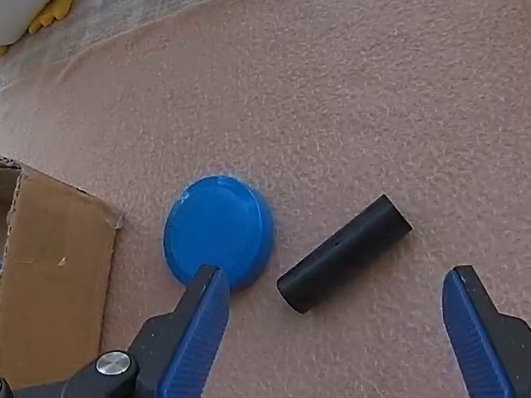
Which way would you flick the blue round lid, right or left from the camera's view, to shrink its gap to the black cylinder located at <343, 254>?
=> right
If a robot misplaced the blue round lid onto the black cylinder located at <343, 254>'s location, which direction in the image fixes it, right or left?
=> left
